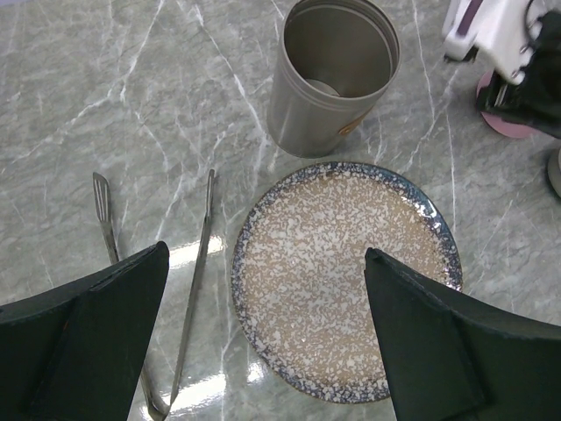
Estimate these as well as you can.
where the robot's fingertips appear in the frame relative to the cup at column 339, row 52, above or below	below
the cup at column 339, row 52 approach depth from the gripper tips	28.7 centimeters
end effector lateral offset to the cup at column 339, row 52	6.7 centimeters to the right
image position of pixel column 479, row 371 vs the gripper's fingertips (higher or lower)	lower
